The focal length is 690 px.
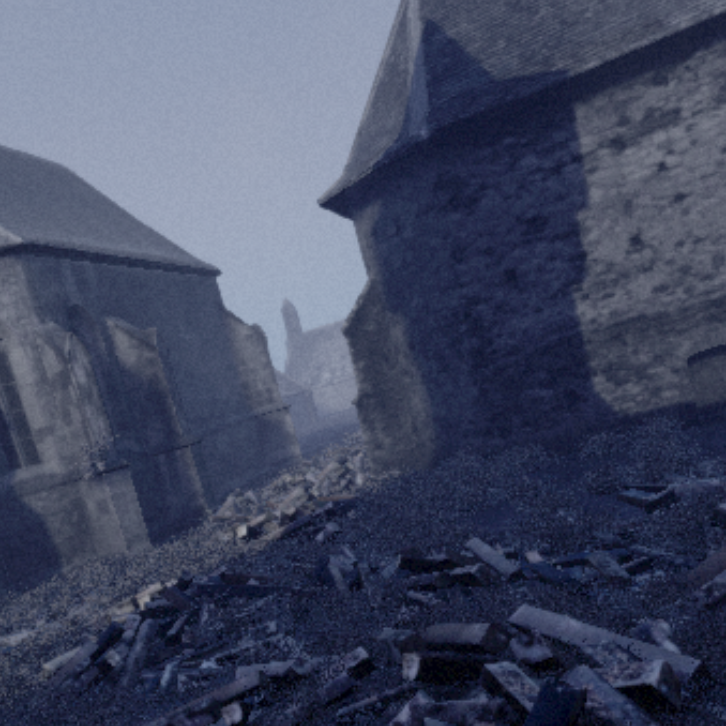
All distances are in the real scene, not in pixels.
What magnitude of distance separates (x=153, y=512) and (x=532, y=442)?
9165mm

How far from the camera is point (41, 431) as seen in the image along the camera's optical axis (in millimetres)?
14538

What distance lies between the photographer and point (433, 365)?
16974 millimetres

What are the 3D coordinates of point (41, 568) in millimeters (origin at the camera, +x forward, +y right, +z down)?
(13867, -7166, 4555)

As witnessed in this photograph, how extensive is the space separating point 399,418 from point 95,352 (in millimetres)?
7969

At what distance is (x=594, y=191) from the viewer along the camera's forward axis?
15023mm

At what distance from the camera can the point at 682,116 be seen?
577 inches

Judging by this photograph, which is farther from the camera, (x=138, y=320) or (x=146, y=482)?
(x=138, y=320)

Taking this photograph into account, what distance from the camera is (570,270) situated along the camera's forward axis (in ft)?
49.8

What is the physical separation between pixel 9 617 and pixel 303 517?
5.94 meters

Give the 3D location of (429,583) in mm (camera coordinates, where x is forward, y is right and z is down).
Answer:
(7456, 707, 2431)

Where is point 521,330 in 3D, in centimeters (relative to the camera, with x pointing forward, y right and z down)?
(1542, 315, -53)

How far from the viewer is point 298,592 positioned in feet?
27.2

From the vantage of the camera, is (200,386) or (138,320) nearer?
(138,320)

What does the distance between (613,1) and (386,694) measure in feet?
47.3

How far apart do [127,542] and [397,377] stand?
7.98 meters

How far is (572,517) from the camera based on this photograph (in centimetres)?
968

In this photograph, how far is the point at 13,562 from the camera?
13547mm

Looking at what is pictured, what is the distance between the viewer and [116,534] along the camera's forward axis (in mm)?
13918

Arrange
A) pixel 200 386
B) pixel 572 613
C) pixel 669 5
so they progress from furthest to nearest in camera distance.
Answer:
pixel 200 386, pixel 669 5, pixel 572 613

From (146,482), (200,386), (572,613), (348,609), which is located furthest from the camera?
(200,386)

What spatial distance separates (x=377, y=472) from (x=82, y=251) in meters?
9.38

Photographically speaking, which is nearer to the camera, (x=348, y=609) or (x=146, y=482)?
(x=348, y=609)
